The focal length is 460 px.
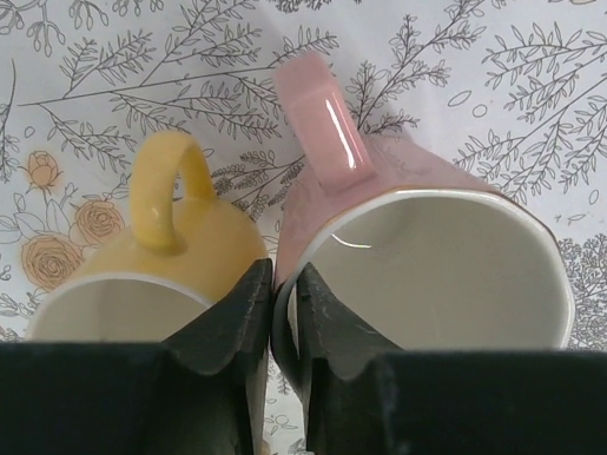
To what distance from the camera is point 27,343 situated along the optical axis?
0.114ft

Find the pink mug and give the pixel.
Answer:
(441, 178)

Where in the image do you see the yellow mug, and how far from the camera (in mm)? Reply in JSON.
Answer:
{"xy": [195, 243], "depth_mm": 162}

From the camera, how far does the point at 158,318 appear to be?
8.52 inches

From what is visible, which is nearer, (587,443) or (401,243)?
(587,443)

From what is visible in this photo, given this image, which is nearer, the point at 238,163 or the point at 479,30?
the point at 479,30

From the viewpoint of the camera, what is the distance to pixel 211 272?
0.501 ft

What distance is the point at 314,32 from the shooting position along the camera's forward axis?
0.20 metres

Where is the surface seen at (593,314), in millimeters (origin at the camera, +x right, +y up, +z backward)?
(156, -47, -251)

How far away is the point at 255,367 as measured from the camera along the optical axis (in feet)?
0.31

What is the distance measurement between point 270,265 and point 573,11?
0.17 metres

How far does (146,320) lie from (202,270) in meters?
0.08

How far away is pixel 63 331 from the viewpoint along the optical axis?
0.16m

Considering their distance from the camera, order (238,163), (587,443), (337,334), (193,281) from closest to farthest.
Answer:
(587,443) < (337,334) < (193,281) < (238,163)

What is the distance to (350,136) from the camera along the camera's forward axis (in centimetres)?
12.0

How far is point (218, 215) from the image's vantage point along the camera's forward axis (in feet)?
0.66

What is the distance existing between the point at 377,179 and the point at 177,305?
138 millimetres

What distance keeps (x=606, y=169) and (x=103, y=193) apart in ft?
0.82

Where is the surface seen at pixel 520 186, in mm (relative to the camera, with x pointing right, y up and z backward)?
(106, 20, -226)
